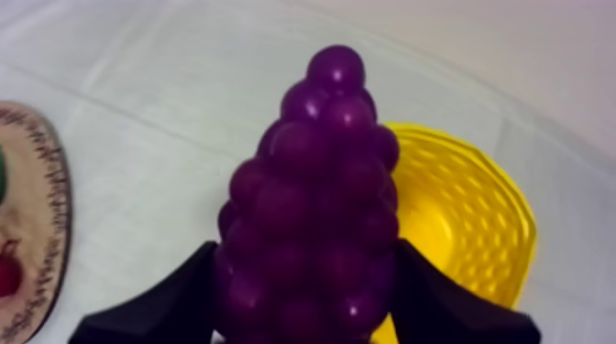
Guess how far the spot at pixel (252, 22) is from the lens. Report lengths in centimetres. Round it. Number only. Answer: 37
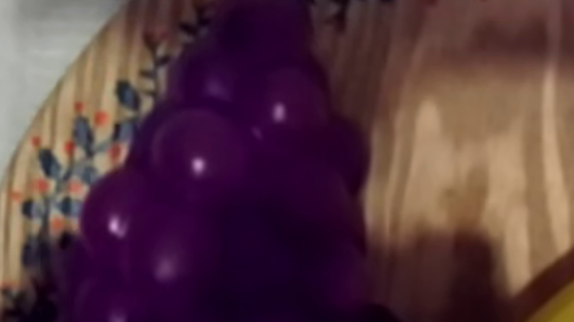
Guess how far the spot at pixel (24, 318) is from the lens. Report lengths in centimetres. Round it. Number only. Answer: 13
